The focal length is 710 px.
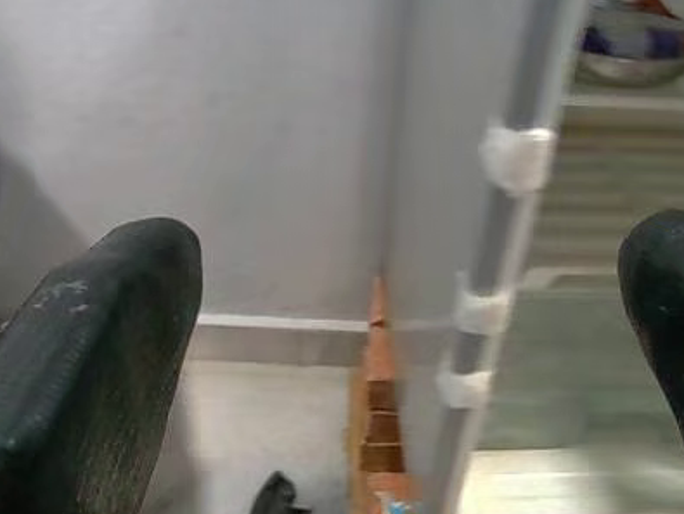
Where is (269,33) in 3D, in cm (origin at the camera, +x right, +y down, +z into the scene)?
(-8.6, -26.5, 82.5)

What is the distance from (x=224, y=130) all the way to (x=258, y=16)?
15.5 centimetres

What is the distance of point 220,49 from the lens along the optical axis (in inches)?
32.86

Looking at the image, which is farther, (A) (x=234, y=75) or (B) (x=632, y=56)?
(A) (x=234, y=75)

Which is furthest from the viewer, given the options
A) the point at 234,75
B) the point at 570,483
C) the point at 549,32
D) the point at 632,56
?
the point at 234,75

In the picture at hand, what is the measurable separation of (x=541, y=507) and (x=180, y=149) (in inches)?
23.54

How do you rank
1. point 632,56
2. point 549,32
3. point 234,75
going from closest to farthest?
point 549,32, point 632,56, point 234,75

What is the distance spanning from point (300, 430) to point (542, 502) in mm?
426

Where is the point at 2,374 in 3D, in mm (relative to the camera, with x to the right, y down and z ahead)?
(-30, 10, 63)

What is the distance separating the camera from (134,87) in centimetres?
86.2

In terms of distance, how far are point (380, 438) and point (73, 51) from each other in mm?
614

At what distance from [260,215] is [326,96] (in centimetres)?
19.7

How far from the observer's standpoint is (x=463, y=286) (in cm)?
50.6

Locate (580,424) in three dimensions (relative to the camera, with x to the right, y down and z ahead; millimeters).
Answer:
(249, 175, 733)

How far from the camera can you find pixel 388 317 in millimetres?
908

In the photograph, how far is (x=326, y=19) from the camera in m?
0.815

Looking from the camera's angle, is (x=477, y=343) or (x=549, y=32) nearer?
(x=549, y=32)

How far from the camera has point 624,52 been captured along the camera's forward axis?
505 mm

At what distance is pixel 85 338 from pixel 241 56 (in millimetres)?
818

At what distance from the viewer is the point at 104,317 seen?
70mm

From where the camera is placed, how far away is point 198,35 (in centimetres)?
82.5

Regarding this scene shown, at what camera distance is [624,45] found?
1.671ft

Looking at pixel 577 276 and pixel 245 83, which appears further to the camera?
pixel 245 83
